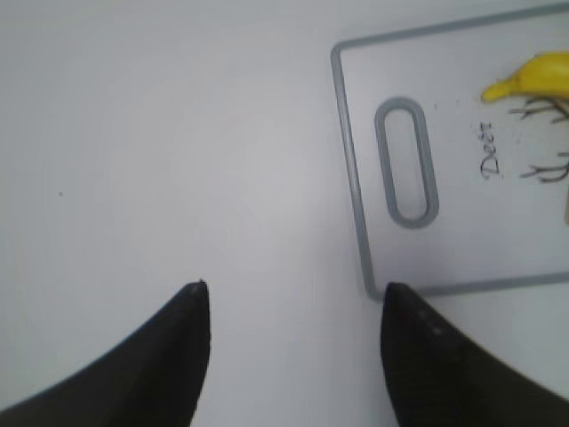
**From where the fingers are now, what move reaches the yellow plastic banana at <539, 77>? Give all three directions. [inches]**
Move 7.2in to the right, 1.7in up and 9.3in forward.

